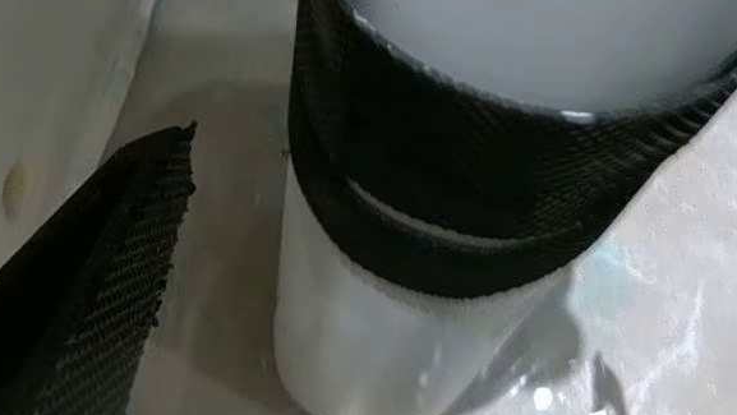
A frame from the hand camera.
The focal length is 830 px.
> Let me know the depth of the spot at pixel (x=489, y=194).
approx. 9.9 cm
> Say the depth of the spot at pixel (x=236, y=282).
approx. 23.4 cm
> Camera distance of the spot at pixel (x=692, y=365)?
approx. 23.1 cm
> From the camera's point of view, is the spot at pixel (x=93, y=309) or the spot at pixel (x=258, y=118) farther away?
the spot at pixel (x=258, y=118)
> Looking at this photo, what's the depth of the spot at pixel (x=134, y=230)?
approx. 10.2 cm
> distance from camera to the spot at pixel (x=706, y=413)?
approx. 22.6 cm
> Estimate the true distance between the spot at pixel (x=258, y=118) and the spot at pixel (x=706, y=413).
approx. 16.2 cm
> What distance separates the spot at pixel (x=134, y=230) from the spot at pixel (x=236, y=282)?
approx. 13.4 cm
